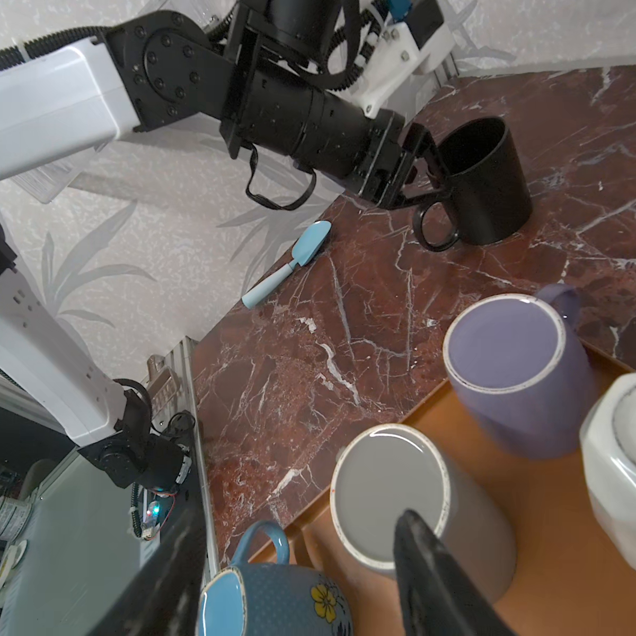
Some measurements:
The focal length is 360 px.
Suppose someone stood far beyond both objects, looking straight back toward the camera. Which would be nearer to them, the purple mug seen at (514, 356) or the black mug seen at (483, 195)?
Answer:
The black mug
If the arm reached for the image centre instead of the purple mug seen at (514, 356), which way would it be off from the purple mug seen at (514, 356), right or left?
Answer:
Left
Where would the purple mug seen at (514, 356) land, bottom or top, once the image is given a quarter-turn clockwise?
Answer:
Bottom
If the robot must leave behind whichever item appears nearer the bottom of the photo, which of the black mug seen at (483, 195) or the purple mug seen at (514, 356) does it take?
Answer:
The black mug
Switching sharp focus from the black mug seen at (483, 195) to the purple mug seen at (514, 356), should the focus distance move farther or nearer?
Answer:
Nearer
